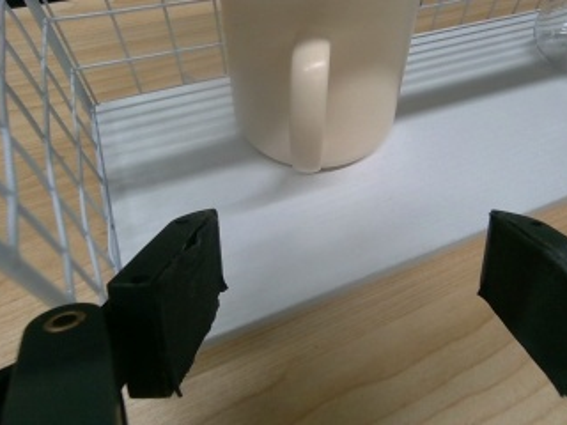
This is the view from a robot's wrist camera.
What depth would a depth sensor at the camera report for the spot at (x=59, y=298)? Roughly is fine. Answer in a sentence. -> I'd say 8 cm.
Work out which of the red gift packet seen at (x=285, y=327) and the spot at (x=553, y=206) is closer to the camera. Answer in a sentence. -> I'd need a view that shows the red gift packet, and this one doesn't.
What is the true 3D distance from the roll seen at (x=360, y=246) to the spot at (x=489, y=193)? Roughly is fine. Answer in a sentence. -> I can't spot any roll.
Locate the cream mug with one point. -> (x=323, y=80)
